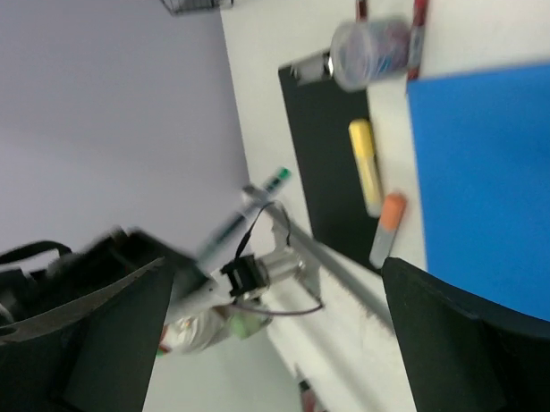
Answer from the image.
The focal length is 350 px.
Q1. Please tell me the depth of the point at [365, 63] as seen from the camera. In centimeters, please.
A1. The camera is 30.7 cm from the point at [365, 63].

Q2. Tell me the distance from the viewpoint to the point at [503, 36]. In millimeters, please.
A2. That's 245 mm.

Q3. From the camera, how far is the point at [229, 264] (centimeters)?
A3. 68.6 cm, roughly.

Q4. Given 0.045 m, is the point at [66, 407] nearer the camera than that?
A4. No

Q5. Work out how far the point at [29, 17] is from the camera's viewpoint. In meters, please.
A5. Approximately 0.633 m.

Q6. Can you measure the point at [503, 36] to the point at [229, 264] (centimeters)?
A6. The distance is about 55.9 cm.

